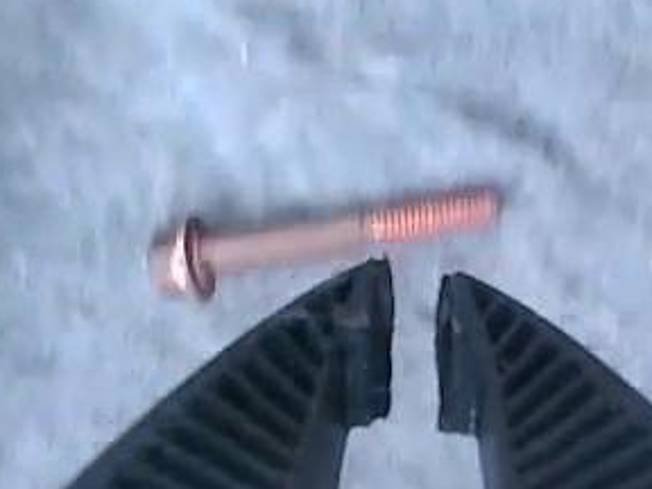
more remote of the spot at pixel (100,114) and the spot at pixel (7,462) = the spot at pixel (7,462)
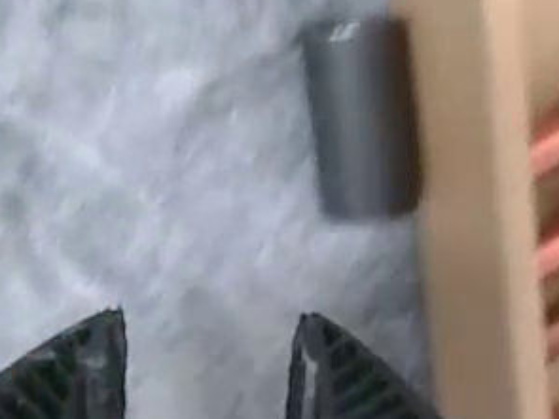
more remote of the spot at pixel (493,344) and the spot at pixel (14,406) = the spot at pixel (493,344)
